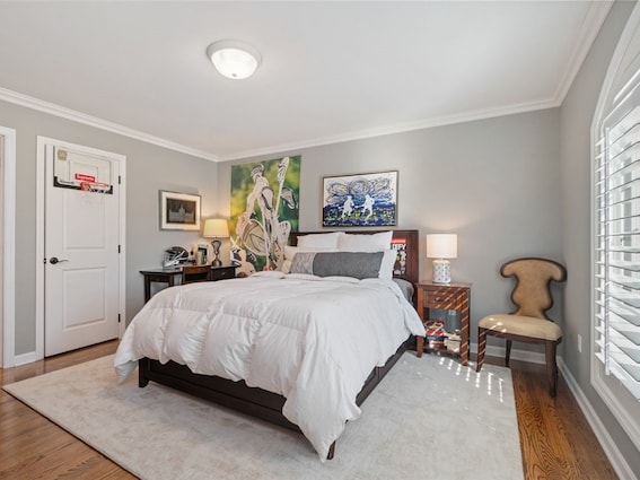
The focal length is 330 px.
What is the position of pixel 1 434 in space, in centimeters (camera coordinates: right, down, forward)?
(-188, 114, 185)

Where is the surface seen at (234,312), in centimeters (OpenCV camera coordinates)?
(-54, 45, 202)

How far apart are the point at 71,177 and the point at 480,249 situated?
436 cm

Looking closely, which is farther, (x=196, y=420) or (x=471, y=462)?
(x=196, y=420)

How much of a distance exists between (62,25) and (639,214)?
331 cm

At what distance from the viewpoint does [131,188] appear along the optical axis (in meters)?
3.95

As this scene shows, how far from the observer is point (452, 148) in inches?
143

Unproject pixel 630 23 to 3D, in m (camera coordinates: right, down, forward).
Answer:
(1.43, -1.00, 1.58)

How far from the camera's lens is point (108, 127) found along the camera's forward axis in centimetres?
368

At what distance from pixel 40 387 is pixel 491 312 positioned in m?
4.05

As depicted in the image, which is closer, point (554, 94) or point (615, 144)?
point (615, 144)

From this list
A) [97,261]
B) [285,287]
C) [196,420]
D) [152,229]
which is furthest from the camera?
[152,229]

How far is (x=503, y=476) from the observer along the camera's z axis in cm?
162

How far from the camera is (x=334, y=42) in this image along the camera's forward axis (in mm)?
2245

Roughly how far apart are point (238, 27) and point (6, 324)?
130 inches

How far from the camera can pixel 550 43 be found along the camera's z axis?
7.58 feet

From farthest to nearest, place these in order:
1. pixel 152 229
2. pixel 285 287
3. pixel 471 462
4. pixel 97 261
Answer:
pixel 152 229 → pixel 97 261 → pixel 285 287 → pixel 471 462

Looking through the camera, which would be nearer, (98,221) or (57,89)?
(57,89)

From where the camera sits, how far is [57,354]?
323 cm

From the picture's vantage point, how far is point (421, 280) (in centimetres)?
371

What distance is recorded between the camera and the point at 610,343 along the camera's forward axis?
70.4 inches

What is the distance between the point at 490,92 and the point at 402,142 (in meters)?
1.03

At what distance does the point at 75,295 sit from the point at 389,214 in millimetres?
3579
